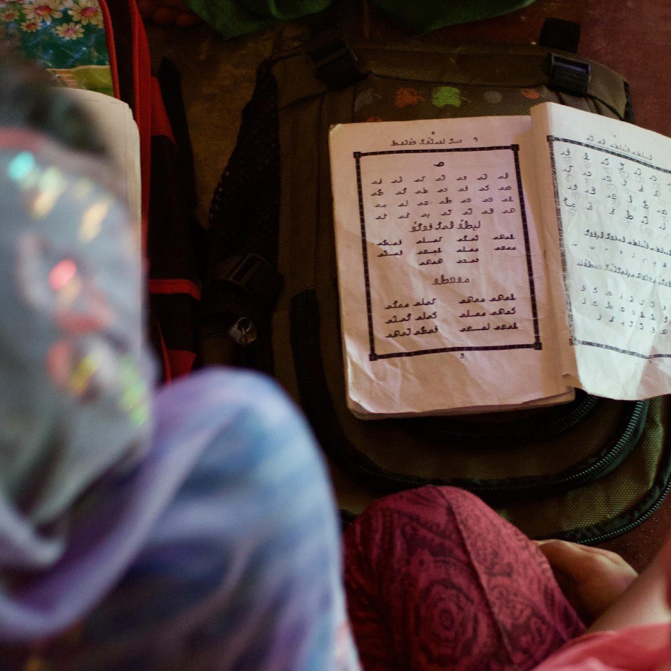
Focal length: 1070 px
- How much distance separates the camera from the book page at (441,267) (centimetres)? Leave out the unit.
= 81.8
- Guess how far the olive green backpack at (300,286) is from the lens. In centimetres, please. Leave out the unit.
= 82.7
- Seen from the camera, which is farther off, point (211,318) or point (4,84)?
= point (211,318)
- How far away from the viewer does the open book at (517,261) sit (centimetres)? Leave out the unit.
= 82.4
- From this vantage point, how far off is point (288,84) (centimetres)? Leave out the unit.
= 89.7
- Estimate how far from the lens point (619,346) is. In centimetres, please. Leave out the unit.
= 80.3
- How far is the olive green backpack at (300,286) to the open book at (517,261) (centimetres)? Leave out the unit.
= 16.8
- Give an estimate of the distance between the book page at (441,267) and point (288,84). In centimetres, please. Leave out the unit.
= 21.6
